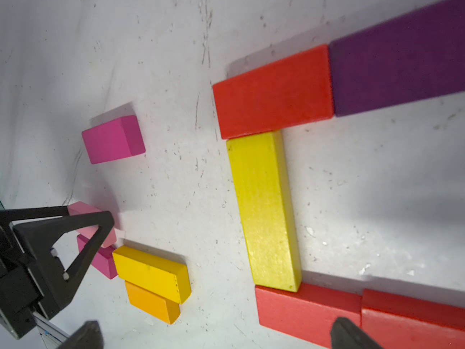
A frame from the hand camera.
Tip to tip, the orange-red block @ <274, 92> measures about 5.8 centimeters.
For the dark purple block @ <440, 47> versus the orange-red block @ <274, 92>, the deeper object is the orange-red block.
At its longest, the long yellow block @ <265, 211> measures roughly 8.9 centimeters.
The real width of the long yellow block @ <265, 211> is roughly 3.1 centimeters.
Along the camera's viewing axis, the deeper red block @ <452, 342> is 10.8 centimeters out.
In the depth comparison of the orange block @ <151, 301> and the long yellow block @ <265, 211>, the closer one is the long yellow block.
